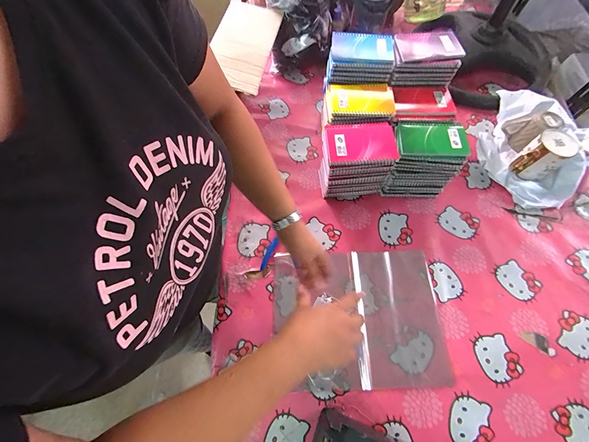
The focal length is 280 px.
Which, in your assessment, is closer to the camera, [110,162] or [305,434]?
[110,162]

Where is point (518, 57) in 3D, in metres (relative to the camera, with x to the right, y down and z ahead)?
(0.621, -0.452, 0.778)

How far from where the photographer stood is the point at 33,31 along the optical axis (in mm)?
150

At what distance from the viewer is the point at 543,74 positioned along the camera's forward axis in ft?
2.559

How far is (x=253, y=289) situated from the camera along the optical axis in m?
0.577

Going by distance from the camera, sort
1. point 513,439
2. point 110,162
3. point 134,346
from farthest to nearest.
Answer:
point 513,439, point 134,346, point 110,162

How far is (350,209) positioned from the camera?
658 mm

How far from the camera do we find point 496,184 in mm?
667

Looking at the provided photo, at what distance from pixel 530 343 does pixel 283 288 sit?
1.563 ft

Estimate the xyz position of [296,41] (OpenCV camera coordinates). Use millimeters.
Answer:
(5, -484, 756)

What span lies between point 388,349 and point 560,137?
589 mm

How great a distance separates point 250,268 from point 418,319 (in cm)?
35.0

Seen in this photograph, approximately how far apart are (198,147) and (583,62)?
131.3 centimetres

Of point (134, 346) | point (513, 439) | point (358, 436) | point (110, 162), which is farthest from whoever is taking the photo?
point (513, 439)

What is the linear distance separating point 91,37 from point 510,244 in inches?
29.83

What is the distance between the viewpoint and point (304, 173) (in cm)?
69.9

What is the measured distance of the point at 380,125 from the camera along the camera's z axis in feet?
1.874

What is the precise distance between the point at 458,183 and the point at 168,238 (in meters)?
0.667

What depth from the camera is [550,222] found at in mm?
626

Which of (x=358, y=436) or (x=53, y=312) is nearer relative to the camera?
(x=53, y=312)

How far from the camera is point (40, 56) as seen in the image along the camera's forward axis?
154 mm

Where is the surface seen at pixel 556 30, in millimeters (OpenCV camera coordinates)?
(914, -663, 979)

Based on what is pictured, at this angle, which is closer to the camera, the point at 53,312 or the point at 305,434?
the point at 53,312
